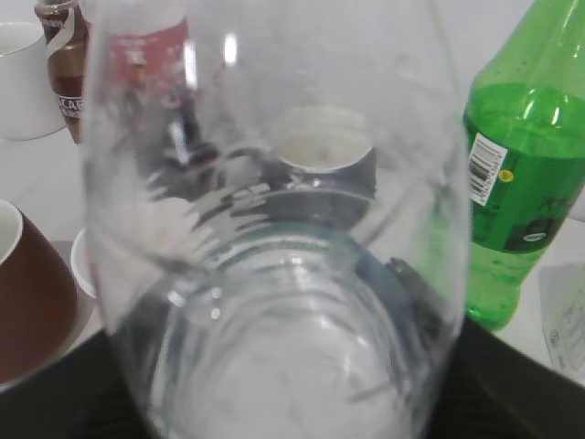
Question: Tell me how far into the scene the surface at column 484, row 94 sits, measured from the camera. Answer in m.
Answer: Roughly 0.195m.

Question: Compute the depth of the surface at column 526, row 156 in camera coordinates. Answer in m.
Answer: Roughly 0.186m.

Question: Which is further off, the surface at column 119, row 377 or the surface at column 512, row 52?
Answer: The surface at column 512, row 52.

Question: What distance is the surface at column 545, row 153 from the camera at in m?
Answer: Roughly 0.183m.

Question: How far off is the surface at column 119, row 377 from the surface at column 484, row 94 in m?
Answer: Roughly 0.182m.

